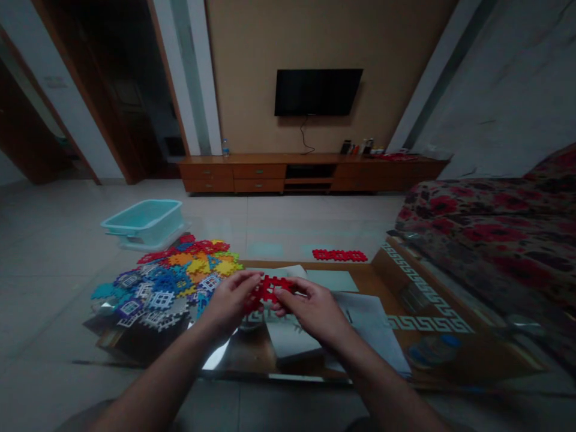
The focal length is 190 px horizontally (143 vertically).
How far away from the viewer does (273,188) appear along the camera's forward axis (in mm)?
1909

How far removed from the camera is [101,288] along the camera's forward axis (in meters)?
0.419

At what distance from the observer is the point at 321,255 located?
63.4 cm

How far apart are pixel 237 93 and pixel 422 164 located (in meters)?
1.987

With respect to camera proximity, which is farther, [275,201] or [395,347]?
[275,201]

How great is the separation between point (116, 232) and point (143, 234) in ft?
0.264

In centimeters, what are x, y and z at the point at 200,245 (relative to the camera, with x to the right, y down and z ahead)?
(-30.4, 13.5, 60.2)

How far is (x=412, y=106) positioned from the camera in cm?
190.5

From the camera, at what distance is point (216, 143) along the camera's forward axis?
181.9 cm

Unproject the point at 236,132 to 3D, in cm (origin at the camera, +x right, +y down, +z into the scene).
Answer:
(-52.7, -112.6, 181.4)

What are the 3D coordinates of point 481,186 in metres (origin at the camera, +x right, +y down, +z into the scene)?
(0.982, -0.203, 1.169)

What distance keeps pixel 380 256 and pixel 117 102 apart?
303.0 cm

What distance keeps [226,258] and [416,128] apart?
240.3 centimetres

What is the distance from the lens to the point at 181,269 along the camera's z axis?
0.482 metres

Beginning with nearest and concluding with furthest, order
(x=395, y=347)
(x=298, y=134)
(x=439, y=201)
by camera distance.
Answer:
(x=395, y=347), (x=439, y=201), (x=298, y=134)

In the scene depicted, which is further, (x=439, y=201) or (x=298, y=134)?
(x=298, y=134)

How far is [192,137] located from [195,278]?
197.6 centimetres

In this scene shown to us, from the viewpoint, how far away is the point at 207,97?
1534 millimetres

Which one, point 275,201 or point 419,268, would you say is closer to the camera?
point 419,268

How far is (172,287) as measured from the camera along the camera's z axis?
431 millimetres

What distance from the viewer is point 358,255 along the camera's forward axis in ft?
2.174

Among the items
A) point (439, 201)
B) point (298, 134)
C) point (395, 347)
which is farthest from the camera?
point (298, 134)

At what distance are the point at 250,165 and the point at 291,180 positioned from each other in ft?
1.542
